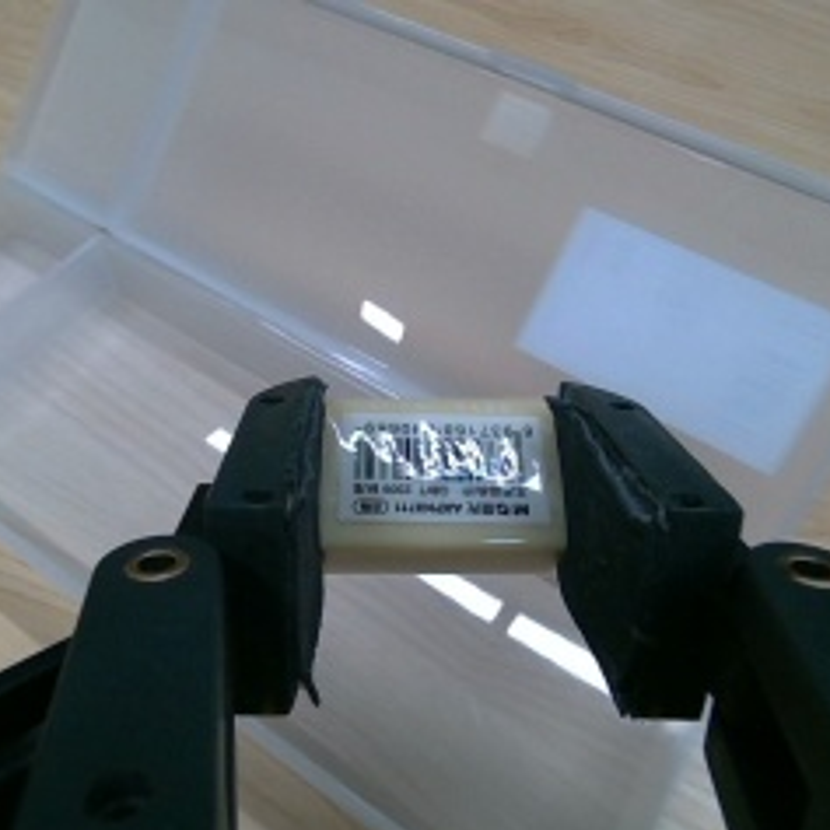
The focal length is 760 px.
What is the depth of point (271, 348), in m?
0.199
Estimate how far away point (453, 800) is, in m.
0.138
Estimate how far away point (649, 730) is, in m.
0.146
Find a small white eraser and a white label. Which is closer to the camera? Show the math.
Small white eraser: pixel (443, 488), depth ≈ 9.5 cm
White label: pixel (684, 334), depth ≈ 14.5 cm
Compare the depths: 9.5 < 14.5
Closer: small white eraser
